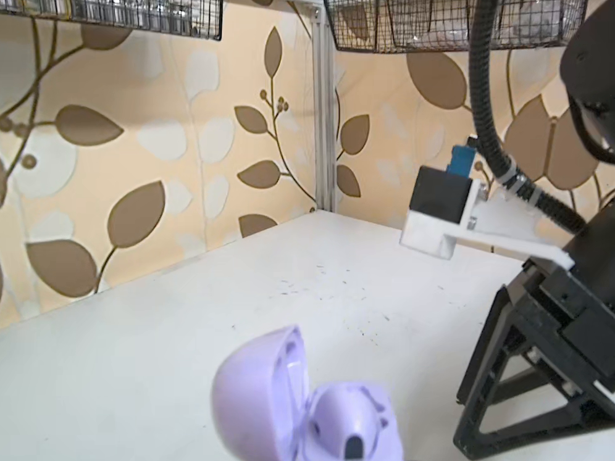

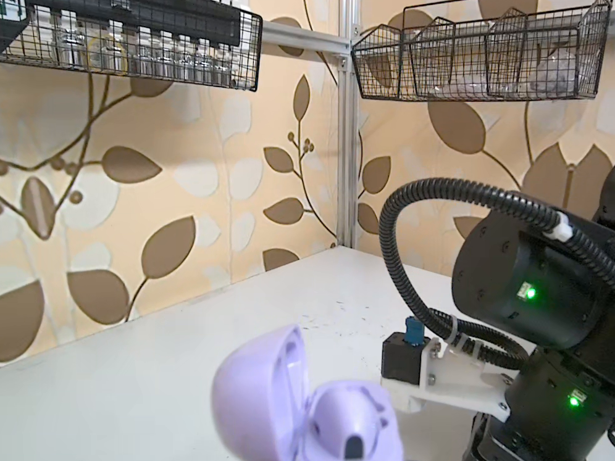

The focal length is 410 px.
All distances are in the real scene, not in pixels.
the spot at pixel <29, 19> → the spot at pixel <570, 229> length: 0.467 m.
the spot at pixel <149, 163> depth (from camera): 0.663 m.
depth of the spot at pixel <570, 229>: 0.184 m.
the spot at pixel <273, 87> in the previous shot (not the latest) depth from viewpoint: 0.825 m.
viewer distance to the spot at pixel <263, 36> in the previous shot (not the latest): 0.786 m.
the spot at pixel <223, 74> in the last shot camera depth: 0.542 m.
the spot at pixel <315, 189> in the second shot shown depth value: 0.916 m.
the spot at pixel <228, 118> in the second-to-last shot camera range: 0.764 m.
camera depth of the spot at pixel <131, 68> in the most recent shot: 0.473 m.
